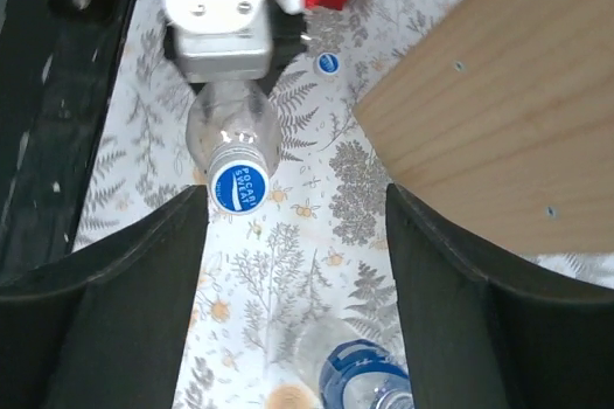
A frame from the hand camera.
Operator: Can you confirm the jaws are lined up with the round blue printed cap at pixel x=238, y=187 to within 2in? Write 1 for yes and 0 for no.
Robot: 0
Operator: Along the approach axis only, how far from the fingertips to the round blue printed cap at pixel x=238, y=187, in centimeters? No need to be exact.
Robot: 4
